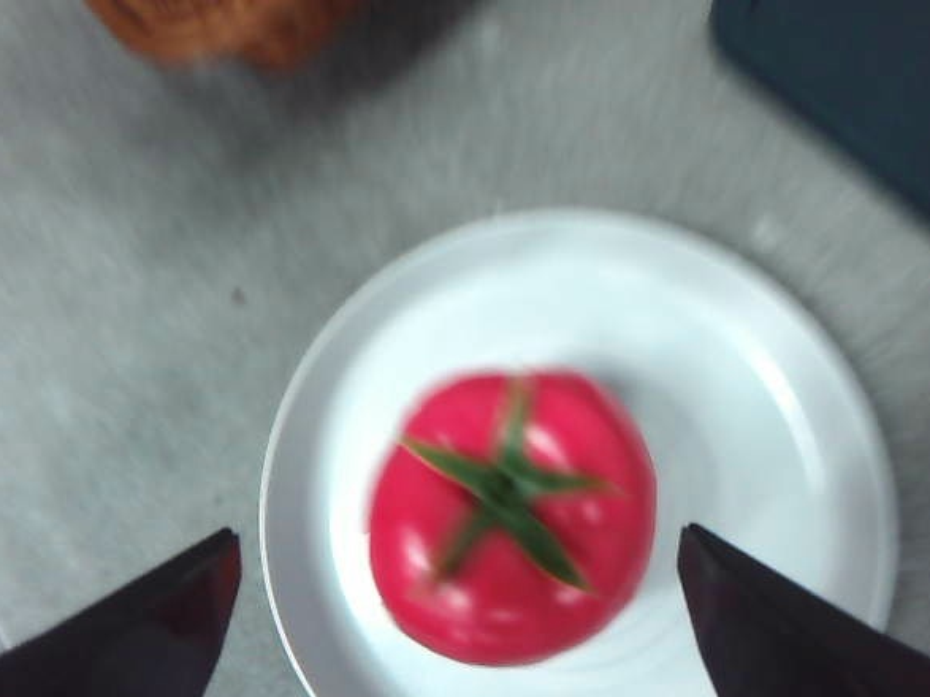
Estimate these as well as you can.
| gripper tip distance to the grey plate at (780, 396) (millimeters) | 134 |
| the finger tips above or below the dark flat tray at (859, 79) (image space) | below |
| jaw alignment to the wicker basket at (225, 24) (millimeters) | 73 to the left, 94 up |
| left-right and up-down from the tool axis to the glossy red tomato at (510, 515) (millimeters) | 12 to the right, 21 down |
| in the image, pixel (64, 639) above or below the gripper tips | below |
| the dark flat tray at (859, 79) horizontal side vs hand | right |
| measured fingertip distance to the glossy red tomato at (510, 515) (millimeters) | 51 |
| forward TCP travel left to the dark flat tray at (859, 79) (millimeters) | 142 |
